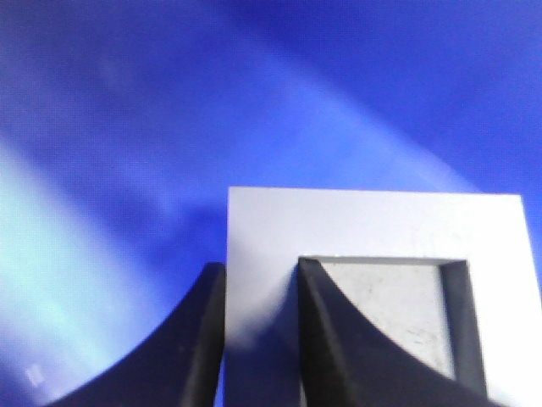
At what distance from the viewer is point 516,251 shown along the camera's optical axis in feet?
0.416

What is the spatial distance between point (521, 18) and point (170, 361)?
23.4cm

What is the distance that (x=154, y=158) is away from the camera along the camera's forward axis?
0.250 metres

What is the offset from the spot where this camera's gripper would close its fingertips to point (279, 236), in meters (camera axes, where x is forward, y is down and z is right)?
(0.005, -0.014, 0.005)

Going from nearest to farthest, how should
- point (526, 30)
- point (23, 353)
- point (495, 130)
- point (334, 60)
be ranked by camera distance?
point (23, 353)
point (526, 30)
point (495, 130)
point (334, 60)

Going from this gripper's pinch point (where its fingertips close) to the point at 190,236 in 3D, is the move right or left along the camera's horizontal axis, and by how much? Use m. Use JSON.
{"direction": "left", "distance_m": 0.040}

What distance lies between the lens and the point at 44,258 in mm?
213

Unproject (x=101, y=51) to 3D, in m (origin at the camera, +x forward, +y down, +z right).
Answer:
(0.277, -0.088, -0.106)

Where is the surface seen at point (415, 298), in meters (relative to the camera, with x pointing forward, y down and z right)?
(0.128, 0.034, 0.047)

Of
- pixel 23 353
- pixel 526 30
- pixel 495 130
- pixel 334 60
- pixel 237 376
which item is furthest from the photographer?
pixel 334 60

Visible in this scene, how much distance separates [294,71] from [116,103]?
0.409ft

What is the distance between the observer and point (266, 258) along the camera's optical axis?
4.83 inches

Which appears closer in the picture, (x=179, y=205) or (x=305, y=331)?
(x=305, y=331)

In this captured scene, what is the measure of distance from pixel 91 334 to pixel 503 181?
0.262m

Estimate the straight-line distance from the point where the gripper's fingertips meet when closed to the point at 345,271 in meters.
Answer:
0.028

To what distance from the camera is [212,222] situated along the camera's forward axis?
23.8cm

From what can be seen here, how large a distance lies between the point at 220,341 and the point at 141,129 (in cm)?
17.3

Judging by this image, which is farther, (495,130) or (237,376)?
(495,130)

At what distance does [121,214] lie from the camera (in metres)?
0.230

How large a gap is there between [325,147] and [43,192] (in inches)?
6.72

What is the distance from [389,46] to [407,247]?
0.565 feet

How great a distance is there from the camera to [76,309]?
8.11 inches

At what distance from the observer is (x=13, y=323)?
7.78 inches

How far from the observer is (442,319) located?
4.98 inches

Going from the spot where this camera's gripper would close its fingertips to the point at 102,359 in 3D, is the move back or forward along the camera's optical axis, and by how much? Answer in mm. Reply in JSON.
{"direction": "forward", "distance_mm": 78}

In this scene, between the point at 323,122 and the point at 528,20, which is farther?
the point at 323,122

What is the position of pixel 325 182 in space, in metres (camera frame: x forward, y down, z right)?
(0.266, -0.001, 0.041)
